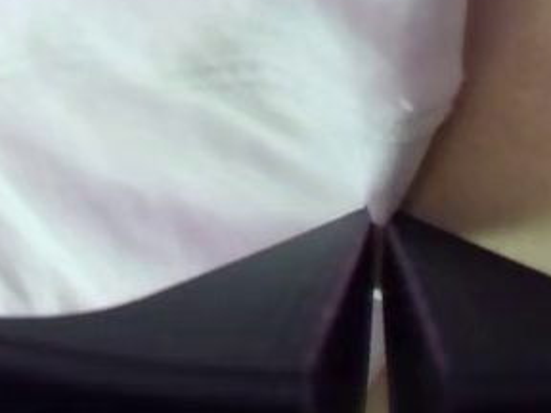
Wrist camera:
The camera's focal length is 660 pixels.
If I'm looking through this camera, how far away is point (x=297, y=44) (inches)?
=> 3.8
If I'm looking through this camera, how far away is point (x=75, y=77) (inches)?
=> 4.9
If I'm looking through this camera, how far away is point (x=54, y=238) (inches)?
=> 6.1
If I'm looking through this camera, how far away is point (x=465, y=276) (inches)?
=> 2.8
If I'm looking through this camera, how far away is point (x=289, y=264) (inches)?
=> 3.1
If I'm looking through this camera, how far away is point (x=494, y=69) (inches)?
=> 3.6
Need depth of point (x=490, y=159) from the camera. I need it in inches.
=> 3.9
